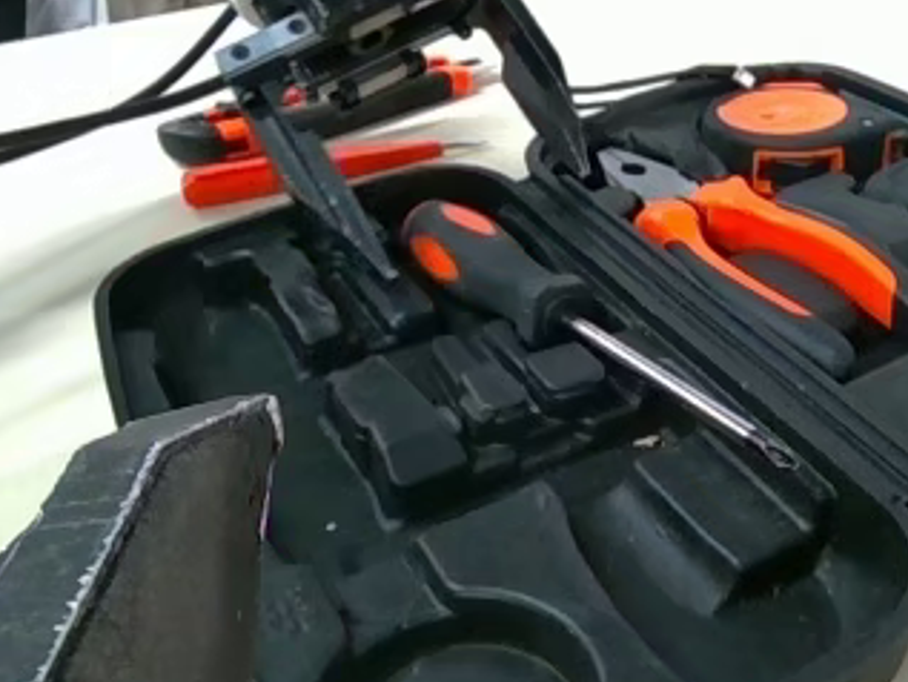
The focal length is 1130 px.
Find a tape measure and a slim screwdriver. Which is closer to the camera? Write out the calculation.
Tape measure: at (777, 133), depth ≈ 38.3 cm
Slim screwdriver: at (459, 245), depth ≈ 34.3 cm
Compare the depths: 34.3 < 38.3
Answer: slim screwdriver
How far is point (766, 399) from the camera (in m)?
0.276
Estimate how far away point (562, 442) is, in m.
0.297
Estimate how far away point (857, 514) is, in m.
0.254
